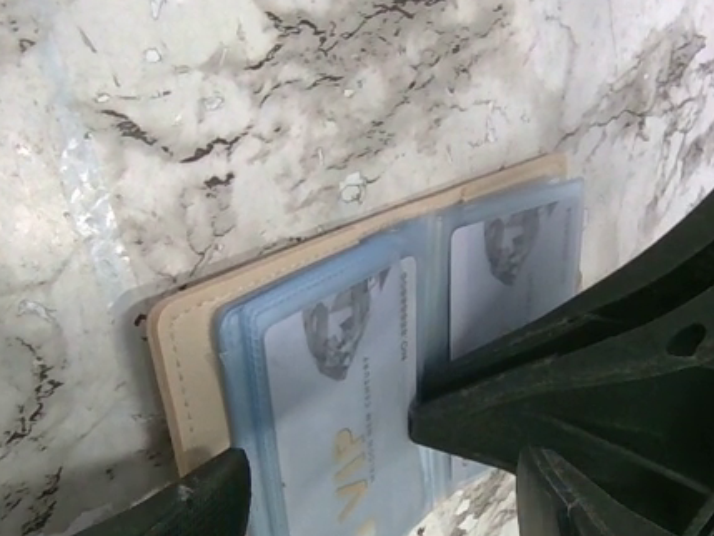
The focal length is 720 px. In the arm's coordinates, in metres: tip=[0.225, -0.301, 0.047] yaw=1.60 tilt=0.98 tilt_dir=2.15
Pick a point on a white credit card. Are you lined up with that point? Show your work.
White credit card: pixel (340, 348)
Spot straight below the gripper: (290, 424)
Gap right in the image ≈ 0.017 m
Gap up in the image ≈ 0.012 m
Image right, in the arm's axes = (cos(yaw), sin(yaw)) = (cos(1.60), sin(1.60)) = (-0.029, 1.000)
Image up, in the arm's axes = (-sin(yaw), cos(yaw)) = (-1.000, -0.029)
Move = gap right × image right + gap up × image up = 0.017 × (-0.029, 1.000) + 0.012 × (-1.000, -0.029) = (-0.012, 0.017) m
Target = tip + move = (0.225, -0.301) + (-0.012, 0.017) = (0.213, -0.284) m
Distance to move = √((-0.012)² + 0.017²) = 0.021 m
Lined up (within 0.02 m)? 0.021 ≥ 0.02, so no
